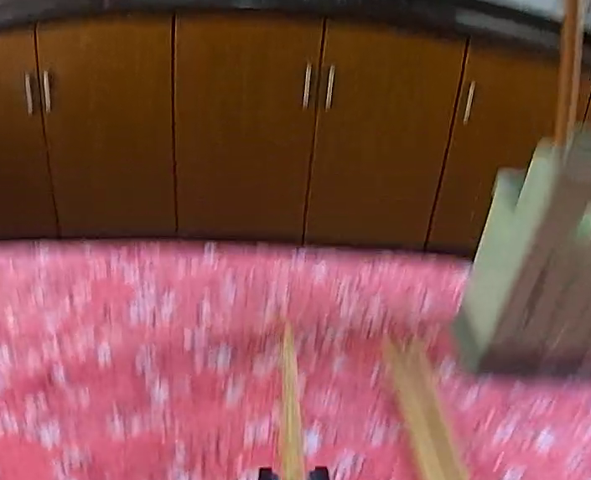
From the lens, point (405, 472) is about 22 centimeters away.
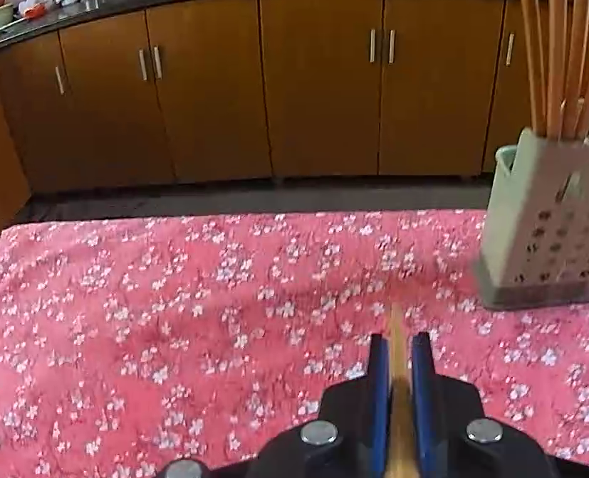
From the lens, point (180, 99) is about 141 centimeters away.
